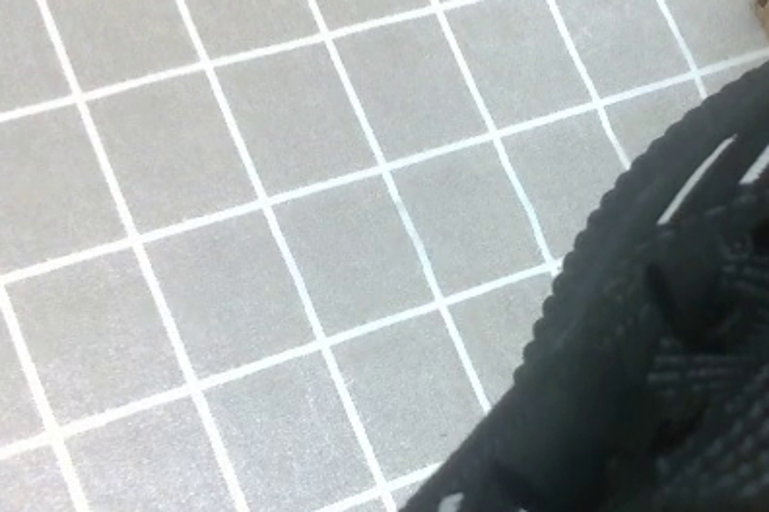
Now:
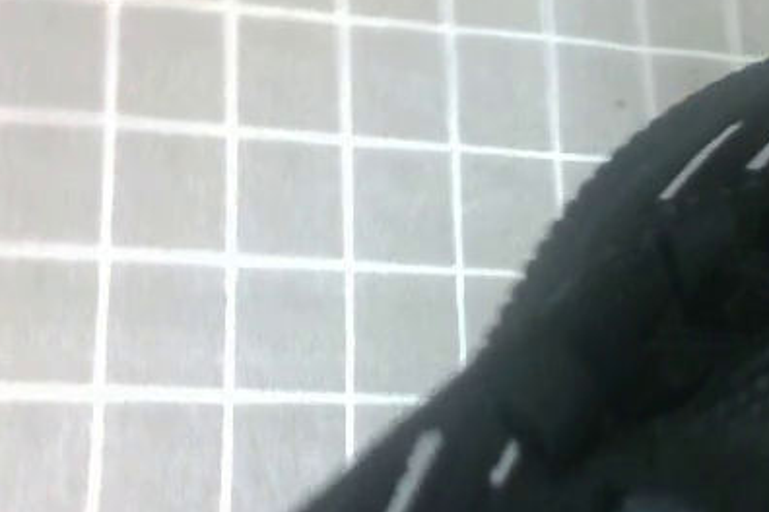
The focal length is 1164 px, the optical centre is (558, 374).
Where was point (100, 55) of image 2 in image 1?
[162, 6]
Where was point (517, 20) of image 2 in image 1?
out of view
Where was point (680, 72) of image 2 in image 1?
out of view
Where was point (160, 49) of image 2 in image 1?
out of view
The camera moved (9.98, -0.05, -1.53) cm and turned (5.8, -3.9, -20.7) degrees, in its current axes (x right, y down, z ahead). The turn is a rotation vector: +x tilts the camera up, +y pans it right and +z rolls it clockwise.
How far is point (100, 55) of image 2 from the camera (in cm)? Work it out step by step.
Match in image 1: (162, 6)
Lens distortion: small
With the camera's turn undone = (162, 6) rotated by (-5.8, 3.9, 20.7) degrees = (384, 39)
Disparity in x = 384 − 100 = 284 px
Pixels from centre = 384 − 558 = -174 px
Depth = (focal length × move right − pixels from centre × move ahead) / disparity = (1164 × 9.98 − (-174) × (-1.53)) / 284 = (11616.72 − 266.22) / 284 = 11350.5 / 284 = 40.0 cm
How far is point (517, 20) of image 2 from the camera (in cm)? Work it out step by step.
Match in image 1: out of view, so can't triangulate
Depth ≈ 45.2 cm
